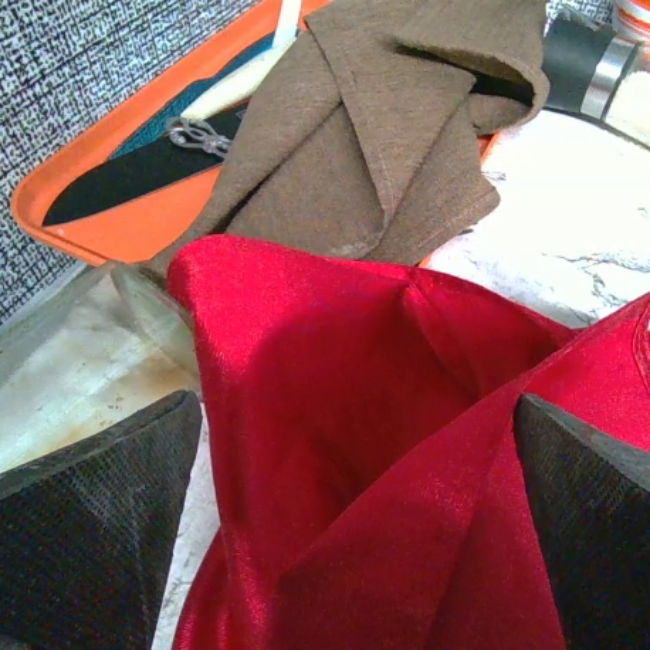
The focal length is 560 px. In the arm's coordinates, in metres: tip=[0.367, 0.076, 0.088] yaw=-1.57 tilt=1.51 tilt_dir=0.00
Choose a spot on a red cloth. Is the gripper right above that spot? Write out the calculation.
Red cloth: pixel (324, 466)
Going straight down, the gripper lands at: (332, 509)
Error right in the picture ≈ -0.004 m
Error up in the picture ≈ 0.009 m
Picture right, in the arm's axes = (cos(yaw), sin(yaw)) = (cos(-1.57), sin(-1.57)) = (0.001, -1.000)
Picture up, in the arm's axes = (-sin(yaw), cos(yaw)) = (1.000, 0.001)
Move = error right * picture right + error up * picture up = -0.004 * (0.001, -1.000) + 0.009 * (1.000, 0.001) = (0.009, 0.004) m
Target = tip + move = (0.367, 0.076) + (0.009, 0.004) = (0.376, 0.080) m
Length of the move = sqrt(0.009^2 + 0.004^2) = 0.010 m
Lined up (within 0.02 m)? 0.010 < 0.02, so yes
